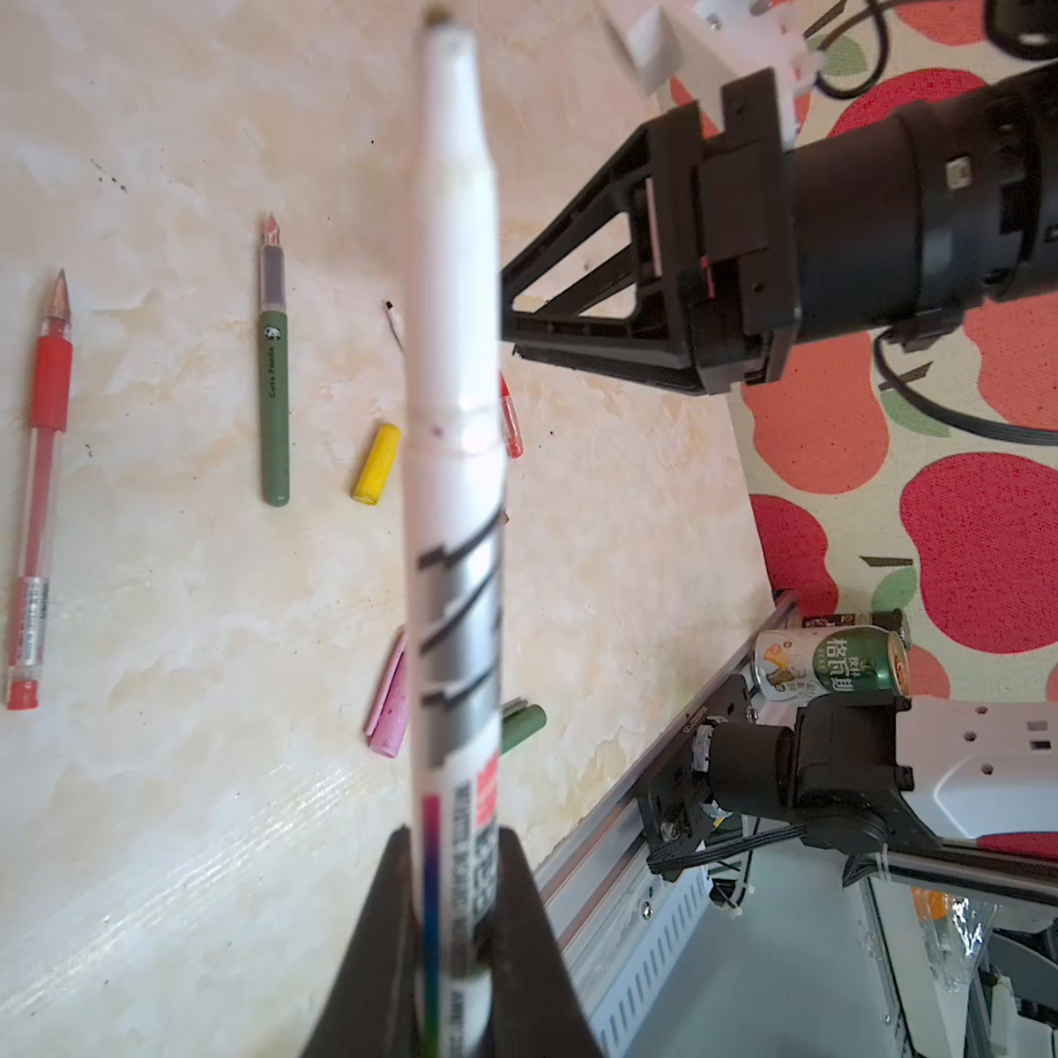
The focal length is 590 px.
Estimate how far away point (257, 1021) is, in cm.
22.0
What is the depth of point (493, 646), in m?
0.060
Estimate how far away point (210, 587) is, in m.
0.233
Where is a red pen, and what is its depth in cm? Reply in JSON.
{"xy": [30, 607], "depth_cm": 18.7}
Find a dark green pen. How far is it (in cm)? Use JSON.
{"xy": [271, 365], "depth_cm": 25.6}
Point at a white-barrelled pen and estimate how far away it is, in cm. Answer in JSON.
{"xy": [453, 443], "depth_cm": 5.3}
